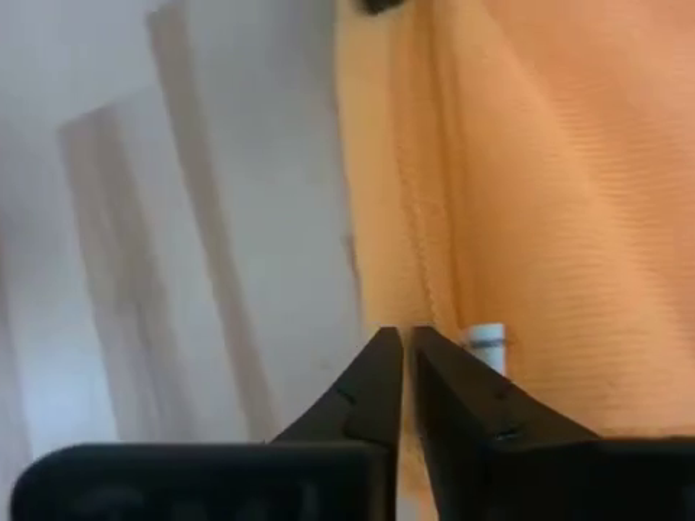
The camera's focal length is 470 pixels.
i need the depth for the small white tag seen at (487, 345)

around 111 mm

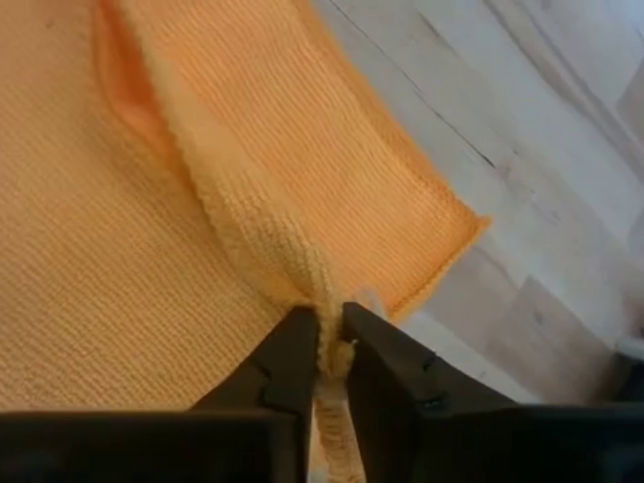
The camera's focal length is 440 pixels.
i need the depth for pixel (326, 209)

around 153 mm

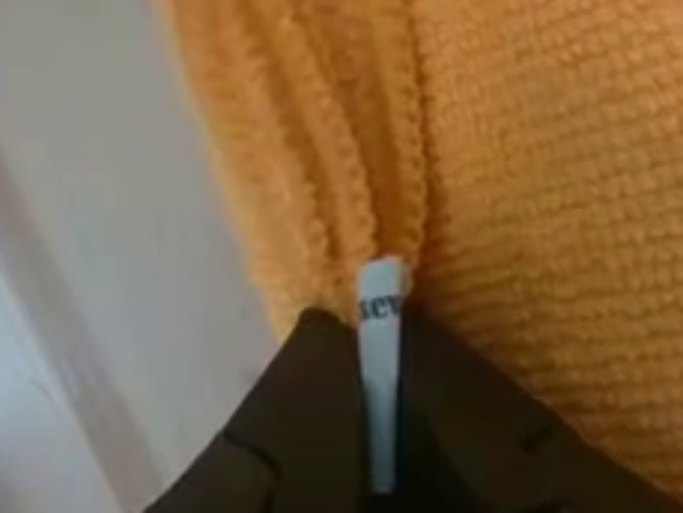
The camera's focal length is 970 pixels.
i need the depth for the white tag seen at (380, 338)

around 97 mm

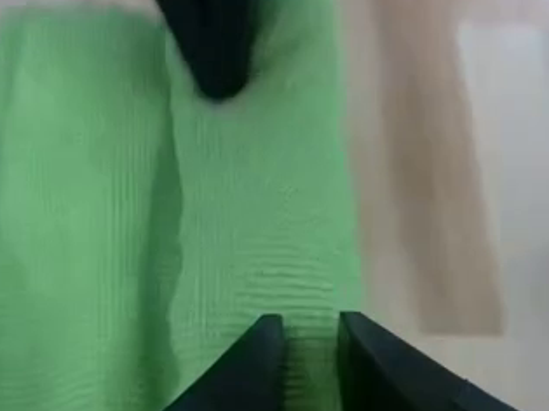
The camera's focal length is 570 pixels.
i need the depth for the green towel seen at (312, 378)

around 110 mm

